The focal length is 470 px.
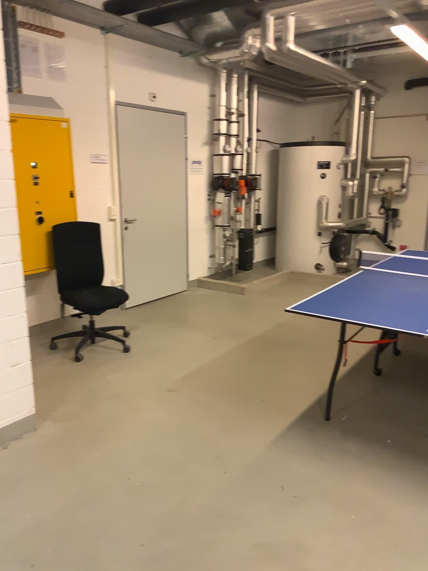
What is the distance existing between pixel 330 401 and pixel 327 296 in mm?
694

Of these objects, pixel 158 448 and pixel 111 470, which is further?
pixel 158 448

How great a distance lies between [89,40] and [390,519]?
15.2ft

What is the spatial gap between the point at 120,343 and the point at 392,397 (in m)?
2.23

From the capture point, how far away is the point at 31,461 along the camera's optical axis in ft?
8.34

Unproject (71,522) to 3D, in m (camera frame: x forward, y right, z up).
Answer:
(2.11, -0.63, -1.08)

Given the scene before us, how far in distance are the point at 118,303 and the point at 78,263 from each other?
23.0 inches

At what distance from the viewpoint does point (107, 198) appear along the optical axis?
195 inches

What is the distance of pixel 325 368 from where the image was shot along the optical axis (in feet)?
12.6

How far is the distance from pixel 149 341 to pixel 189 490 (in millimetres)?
2174

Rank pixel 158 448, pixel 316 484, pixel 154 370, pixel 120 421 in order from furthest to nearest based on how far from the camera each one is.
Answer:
1. pixel 154 370
2. pixel 120 421
3. pixel 158 448
4. pixel 316 484

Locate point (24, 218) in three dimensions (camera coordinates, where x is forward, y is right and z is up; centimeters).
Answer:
(395, -157, 51)

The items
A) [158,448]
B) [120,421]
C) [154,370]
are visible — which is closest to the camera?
[158,448]

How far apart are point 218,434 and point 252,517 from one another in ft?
2.35

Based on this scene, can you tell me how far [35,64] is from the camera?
4102 millimetres

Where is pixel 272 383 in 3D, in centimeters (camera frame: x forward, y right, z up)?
(353, 44, -78)

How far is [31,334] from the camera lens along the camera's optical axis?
176 inches

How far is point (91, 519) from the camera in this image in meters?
2.12

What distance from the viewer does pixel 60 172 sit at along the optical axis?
4.13 meters

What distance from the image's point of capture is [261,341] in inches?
173

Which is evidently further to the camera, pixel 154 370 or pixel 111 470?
pixel 154 370

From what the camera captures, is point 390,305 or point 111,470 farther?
point 390,305

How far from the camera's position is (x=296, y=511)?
86.2 inches
